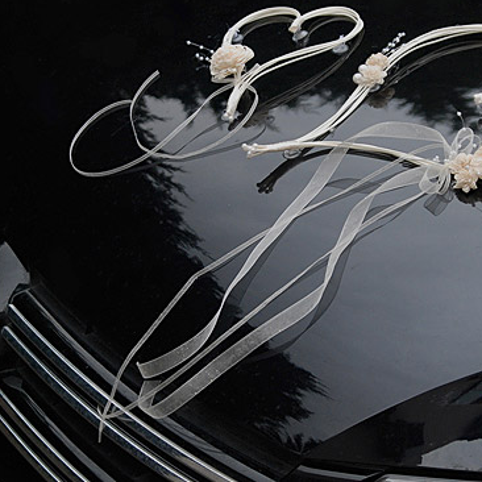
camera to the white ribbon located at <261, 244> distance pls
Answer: 1570 mm
